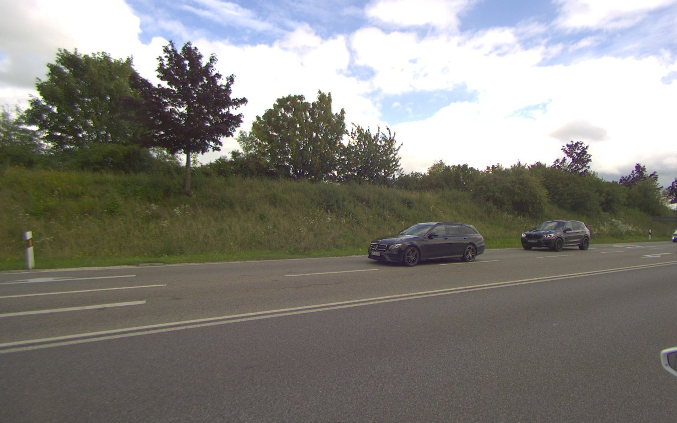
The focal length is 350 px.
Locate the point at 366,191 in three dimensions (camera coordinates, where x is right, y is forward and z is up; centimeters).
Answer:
(179, 2462, 153)

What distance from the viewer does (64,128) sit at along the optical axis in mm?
22072

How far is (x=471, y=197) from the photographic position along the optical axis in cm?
3134

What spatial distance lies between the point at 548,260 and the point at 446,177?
76.7 feet

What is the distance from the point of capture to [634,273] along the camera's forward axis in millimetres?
9895

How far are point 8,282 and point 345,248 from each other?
12.1m

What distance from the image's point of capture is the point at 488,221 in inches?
1091

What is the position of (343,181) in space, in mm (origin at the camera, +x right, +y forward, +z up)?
(187, 30151, 2718)

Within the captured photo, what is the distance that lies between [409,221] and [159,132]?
15.3 meters

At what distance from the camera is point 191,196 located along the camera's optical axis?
61.5ft

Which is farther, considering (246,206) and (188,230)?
(246,206)

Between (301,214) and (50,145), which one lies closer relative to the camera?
(301,214)

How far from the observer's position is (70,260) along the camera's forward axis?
36.0 ft

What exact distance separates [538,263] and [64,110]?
26.8 meters

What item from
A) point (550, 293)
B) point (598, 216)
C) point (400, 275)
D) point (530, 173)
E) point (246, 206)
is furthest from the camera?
point (598, 216)

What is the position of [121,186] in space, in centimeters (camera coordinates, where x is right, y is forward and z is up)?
(-1140, 1804, 138)

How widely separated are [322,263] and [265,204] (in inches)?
345

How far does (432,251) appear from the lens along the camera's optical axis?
12276 mm

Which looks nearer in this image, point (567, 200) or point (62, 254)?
point (62, 254)

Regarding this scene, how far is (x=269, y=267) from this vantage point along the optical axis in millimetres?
10475

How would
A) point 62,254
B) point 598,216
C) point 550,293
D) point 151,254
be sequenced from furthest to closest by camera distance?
1. point 598,216
2. point 151,254
3. point 62,254
4. point 550,293

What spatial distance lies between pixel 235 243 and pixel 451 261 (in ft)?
31.6

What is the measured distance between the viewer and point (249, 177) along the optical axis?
22.3m
